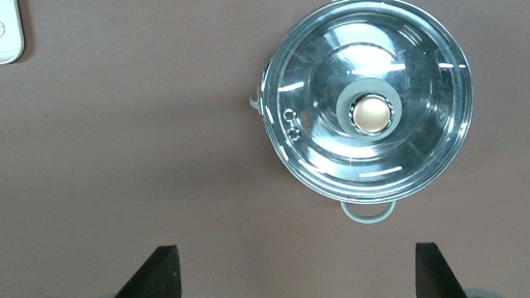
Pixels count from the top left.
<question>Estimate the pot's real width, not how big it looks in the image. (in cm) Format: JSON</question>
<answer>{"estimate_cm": 24.7}</answer>
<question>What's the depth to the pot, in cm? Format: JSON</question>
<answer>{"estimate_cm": 40.7}</answer>
